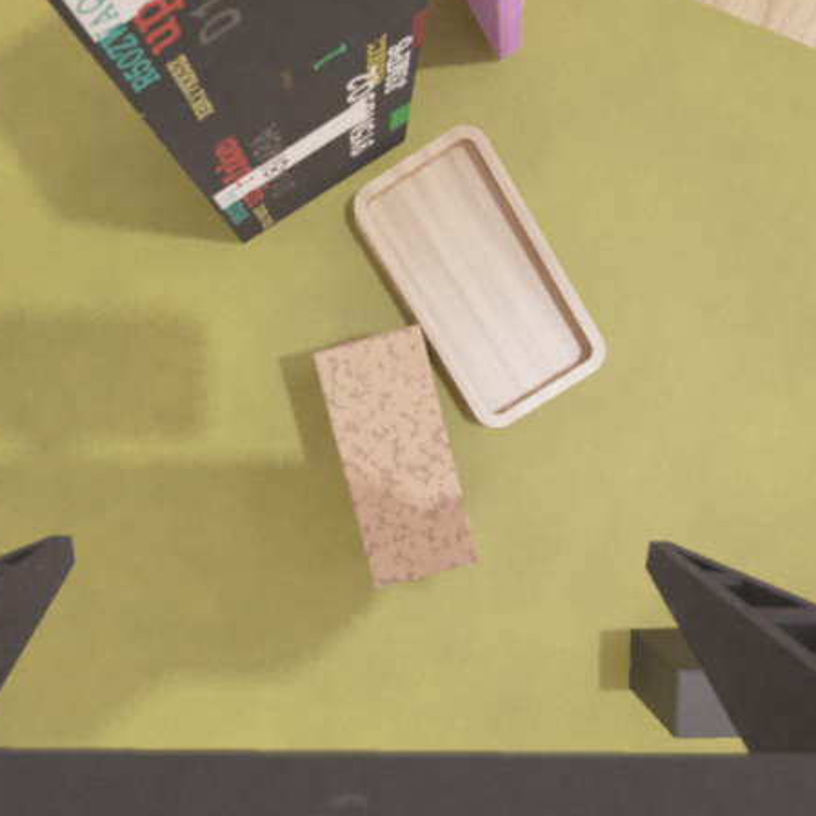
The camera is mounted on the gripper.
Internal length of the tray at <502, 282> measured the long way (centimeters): 8.2
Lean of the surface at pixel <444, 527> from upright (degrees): 90
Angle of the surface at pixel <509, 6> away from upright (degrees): 0
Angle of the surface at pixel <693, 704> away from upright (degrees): 90
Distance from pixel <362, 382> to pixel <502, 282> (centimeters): 7.3
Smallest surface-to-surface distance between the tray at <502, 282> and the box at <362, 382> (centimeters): 0.4
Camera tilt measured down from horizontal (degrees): 86
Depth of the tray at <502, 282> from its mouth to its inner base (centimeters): 0.8
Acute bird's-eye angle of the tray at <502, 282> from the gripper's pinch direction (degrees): 57
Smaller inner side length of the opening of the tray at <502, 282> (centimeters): 4.0
